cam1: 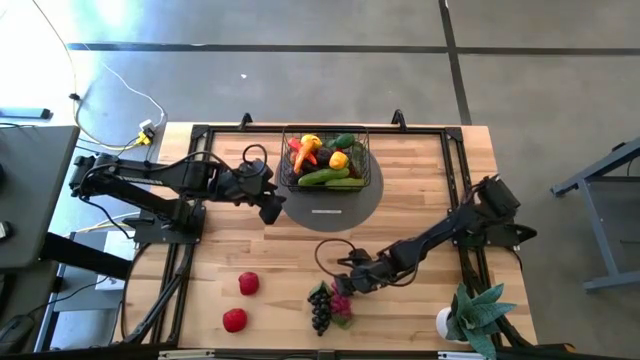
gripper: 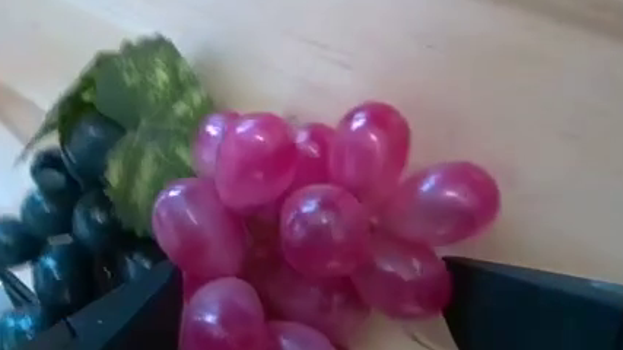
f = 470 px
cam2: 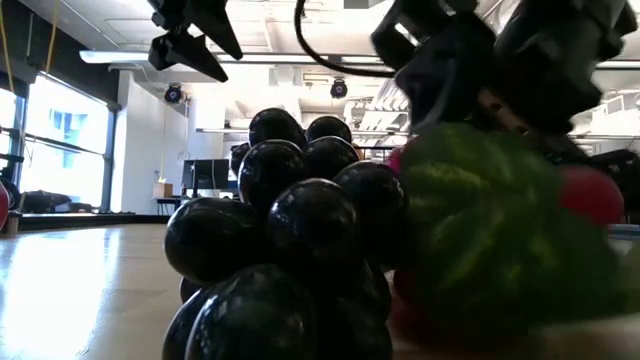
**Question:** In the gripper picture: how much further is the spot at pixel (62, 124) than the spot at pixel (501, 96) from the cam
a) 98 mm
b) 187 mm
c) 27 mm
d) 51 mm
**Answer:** c) 27 mm

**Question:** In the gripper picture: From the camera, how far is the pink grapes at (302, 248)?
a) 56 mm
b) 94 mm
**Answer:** b) 94 mm

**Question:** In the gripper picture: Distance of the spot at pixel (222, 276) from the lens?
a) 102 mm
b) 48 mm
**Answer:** a) 102 mm

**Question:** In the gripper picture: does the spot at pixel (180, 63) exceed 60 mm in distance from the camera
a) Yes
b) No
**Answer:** a) Yes

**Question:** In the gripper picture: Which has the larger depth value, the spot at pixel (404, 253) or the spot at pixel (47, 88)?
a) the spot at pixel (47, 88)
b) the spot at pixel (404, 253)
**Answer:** a) the spot at pixel (47, 88)

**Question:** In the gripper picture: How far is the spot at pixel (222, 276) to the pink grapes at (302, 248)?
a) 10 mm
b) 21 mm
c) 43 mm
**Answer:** b) 21 mm

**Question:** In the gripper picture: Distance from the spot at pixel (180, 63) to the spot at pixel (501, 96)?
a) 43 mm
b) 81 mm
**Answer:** b) 81 mm

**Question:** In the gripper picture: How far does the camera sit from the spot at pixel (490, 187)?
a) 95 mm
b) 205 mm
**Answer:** a) 95 mm

